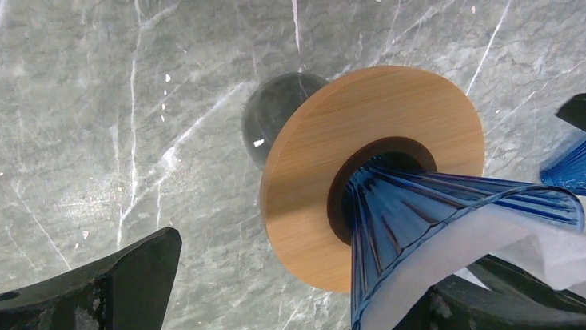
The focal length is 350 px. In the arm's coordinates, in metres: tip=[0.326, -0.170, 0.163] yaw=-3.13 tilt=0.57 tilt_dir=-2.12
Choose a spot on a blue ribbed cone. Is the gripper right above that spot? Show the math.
Blue ribbed cone: pixel (417, 216)
Going straight down, the gripper lands at: (263, 224)
Offset right in the picture ≈ 0.036 m
Offset up in the picture ≈ 0.026 m
Picture right, in the arm's axes = (cos(yaw), sin(yaw)) = (cos(-3.13), sin(-3.13)) = (-1.000, -0.012)
Picture up, in the arm's axes = (-sin(yaw), cos(yaw)) = (0.012, -1.000)
Move = offset right × picture right + offset up × picture up = 0.036 × (-1.000, -0.012) + 0.026 × (0.012, -1.000) = (-0.036, -0.026) m
Target = tip + move = (0.326, -0.170) + (-0.036, -0.026) = (0.290, -0.196) m
Distance to move = √((-0.036)² + (-0.026)²) = 0.044 m
Lined up (within 0.02 m)? 0.044 ≥ 0.02, so no
